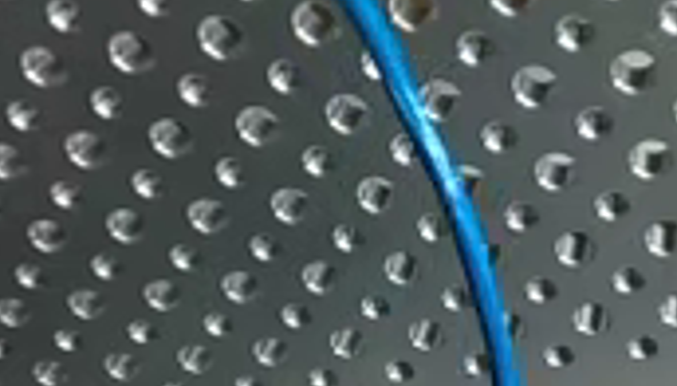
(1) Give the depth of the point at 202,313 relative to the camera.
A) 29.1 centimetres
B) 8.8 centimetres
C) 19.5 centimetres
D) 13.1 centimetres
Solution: A
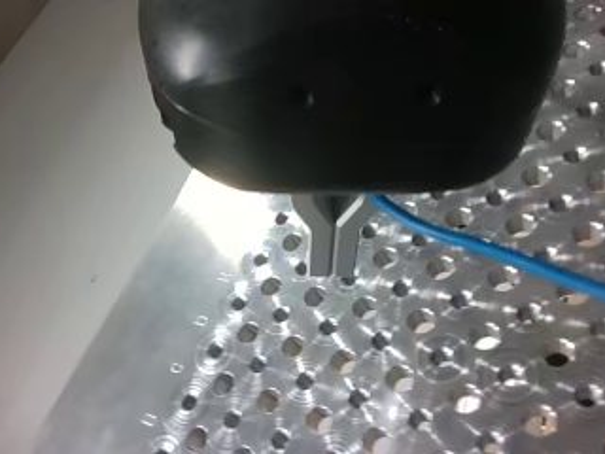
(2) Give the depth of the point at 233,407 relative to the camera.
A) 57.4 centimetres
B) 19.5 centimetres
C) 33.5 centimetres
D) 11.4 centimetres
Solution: B
